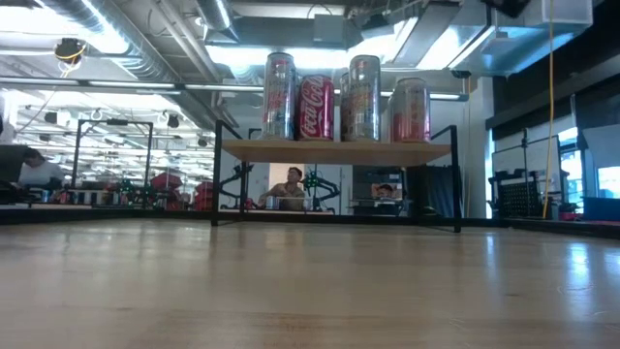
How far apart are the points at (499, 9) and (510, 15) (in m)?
0.013
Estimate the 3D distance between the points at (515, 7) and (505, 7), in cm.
1.1
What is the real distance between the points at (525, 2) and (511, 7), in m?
0.021
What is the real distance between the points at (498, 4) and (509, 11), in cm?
1.4
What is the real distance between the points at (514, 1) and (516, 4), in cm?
0.5
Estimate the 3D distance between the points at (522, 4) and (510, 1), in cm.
2.4
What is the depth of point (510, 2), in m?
0.357
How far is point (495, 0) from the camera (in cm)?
35.6
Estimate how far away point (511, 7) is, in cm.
35.4
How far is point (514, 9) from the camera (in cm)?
35.3
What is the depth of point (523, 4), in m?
0.337
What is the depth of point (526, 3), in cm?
33.4
